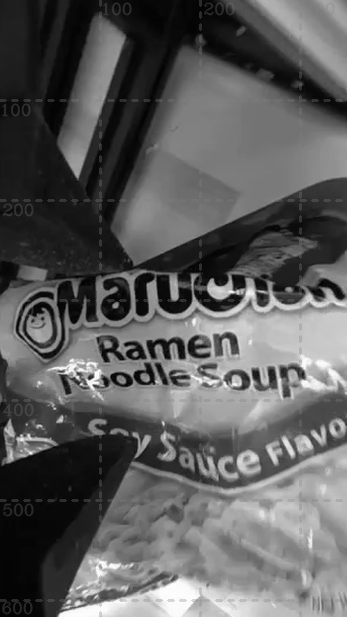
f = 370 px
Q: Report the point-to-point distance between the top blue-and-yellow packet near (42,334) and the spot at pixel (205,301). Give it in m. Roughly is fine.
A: 0.05
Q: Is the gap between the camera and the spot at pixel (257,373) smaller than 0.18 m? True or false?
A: True
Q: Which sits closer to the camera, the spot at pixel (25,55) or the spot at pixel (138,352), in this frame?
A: spot at pixel (25,55)
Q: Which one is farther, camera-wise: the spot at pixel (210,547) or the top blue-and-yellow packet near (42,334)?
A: spot at pixel (210,547)
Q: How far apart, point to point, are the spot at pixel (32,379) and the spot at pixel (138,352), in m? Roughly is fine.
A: 0.04
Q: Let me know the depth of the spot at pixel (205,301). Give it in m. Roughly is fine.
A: 0.09
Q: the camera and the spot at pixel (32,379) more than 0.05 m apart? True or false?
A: True
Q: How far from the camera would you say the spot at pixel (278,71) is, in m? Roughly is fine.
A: 0.17
